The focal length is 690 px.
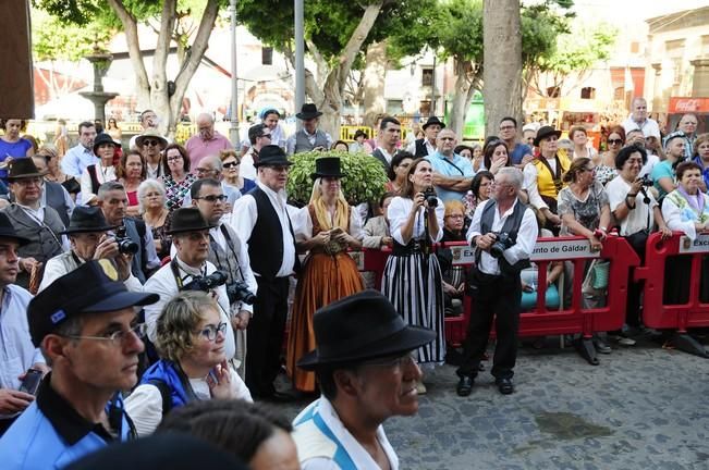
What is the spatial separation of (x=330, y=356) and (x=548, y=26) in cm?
2957

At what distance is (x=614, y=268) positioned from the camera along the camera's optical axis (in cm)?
681

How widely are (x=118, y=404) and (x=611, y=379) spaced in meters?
4.90

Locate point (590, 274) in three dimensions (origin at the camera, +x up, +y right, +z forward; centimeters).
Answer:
(-40, 237, 691)

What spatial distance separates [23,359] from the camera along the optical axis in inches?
131

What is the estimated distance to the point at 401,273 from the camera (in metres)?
5.85

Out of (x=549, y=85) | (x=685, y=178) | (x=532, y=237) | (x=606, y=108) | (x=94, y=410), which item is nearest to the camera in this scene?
(x=94, y=410)

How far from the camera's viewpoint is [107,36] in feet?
93.6

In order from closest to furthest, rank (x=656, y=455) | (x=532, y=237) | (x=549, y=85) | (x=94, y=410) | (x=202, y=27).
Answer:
(x=94, y=410) → (x=656, y=455) → (x=532, y=237) → (x=202, y=27) → (x=549, y=85)

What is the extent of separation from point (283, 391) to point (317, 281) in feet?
3.45

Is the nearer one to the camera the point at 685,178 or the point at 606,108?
the point at 685,178

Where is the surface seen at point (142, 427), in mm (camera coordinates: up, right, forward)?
(-746, -824, 2670)

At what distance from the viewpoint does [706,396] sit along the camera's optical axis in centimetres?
572

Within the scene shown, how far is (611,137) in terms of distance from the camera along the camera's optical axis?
347 inches

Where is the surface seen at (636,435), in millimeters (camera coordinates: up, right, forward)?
(-1462, 2052, 5008)

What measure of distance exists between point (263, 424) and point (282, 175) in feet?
13.6

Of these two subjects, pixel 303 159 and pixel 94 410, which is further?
pixel 303 159

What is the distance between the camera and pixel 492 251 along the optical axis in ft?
18.1

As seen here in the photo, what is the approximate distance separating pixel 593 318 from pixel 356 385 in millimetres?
5052

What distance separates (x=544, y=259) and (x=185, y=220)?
3.67m

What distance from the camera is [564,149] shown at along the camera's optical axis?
907 centimetres

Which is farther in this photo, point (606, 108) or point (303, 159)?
point (606, 108)

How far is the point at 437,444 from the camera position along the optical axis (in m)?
4.94
